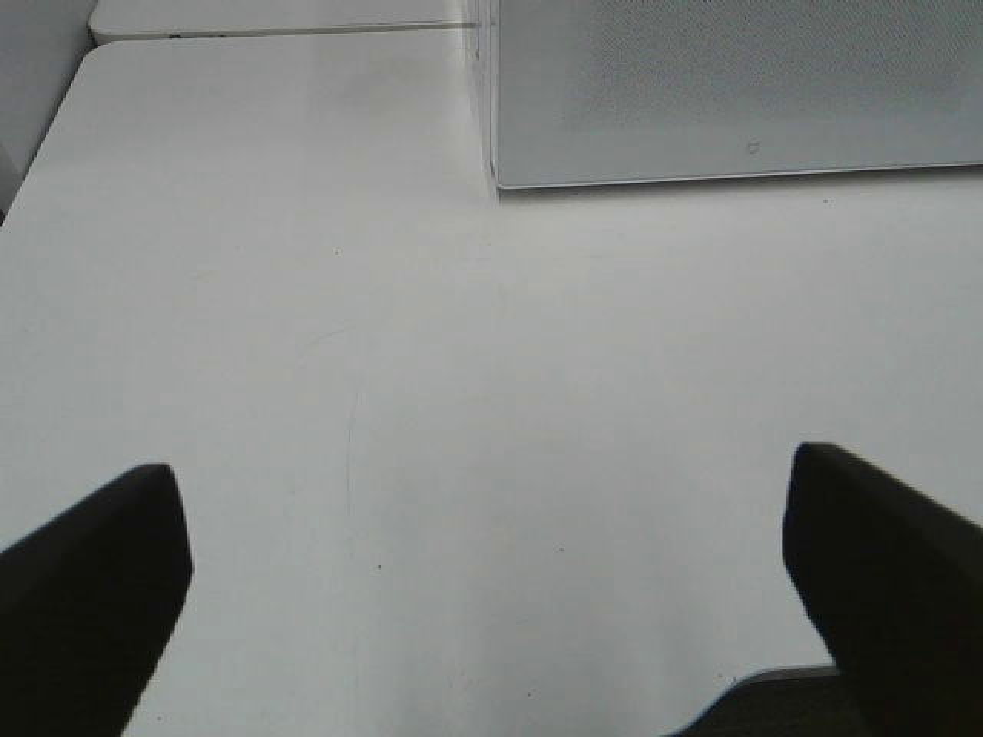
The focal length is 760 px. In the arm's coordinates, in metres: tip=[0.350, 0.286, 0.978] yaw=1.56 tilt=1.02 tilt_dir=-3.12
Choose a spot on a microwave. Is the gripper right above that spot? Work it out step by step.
Microwave: pixel (605, 91)
Spot straight below the gripper: below the picture
Offset right in the picture ~ 0.071 m
Offset up in the picture ~ 0.371 m
Picture right, in the arm's axes = (cos(yaw), sin(yaw)) = (cos(1.56), sin(1.56)) = (0.011, 1.000)
Picture up, in the arm's axes = (-sin(yaw), cos(yaw)) = (-1.000, 0.011)
Move = offset right * picture right + offset up * picture up = 0.071 * (0.011, 1.000) + 0.371 * (-1.000, 0.011) = (-0.370, 0.075) m
New position = tip + move = (0.350, 0.286) + (-0.370, 0.075) = (-0.020, 0.361) m
Length of the move = sqrt((-0.370)**2 + 0.075**2) = 0.378 m
Lined up (within 0.02 m)? 0.378 >= 0.02, so no
